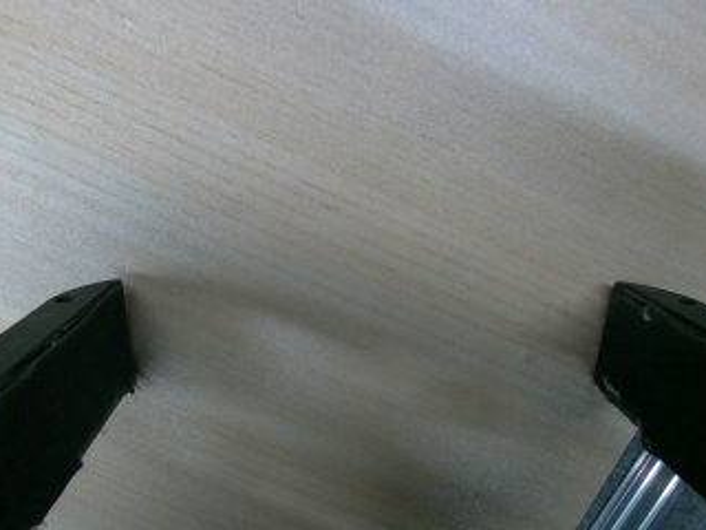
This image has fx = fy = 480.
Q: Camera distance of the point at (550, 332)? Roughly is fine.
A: approximately 10 centimeters
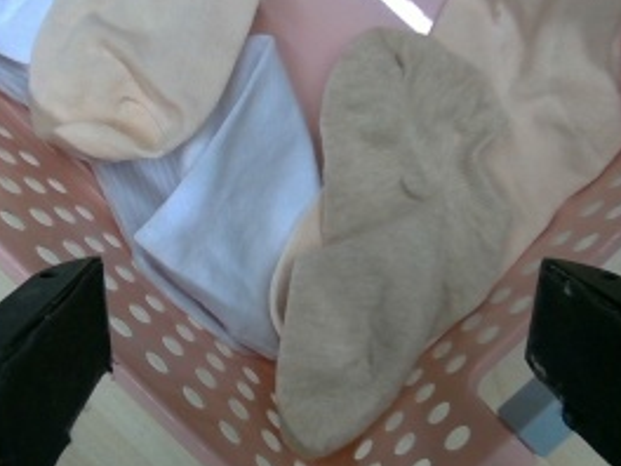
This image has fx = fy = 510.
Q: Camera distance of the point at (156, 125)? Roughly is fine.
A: approximately 19 centimeters
